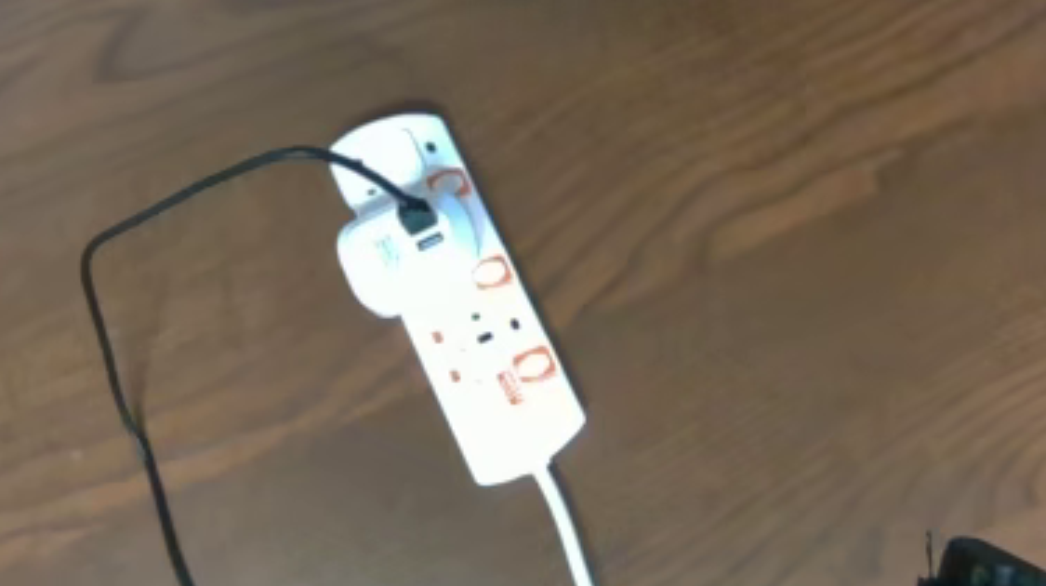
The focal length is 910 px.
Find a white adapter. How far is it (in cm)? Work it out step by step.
Location: (433, 274)
Edge pixels: (360, 130), (531, 472)
Size in the image = sqrt((531 - 360)^2 + (472 - 130)^2) = 382 px
Real size: about 20.6 cm
Distance = focal length * real size / size in the image = 910 * 20.6 / 382 = 49.1 cm
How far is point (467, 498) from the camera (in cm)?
48.4
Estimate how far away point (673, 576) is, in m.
0.466
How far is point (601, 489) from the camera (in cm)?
47.8
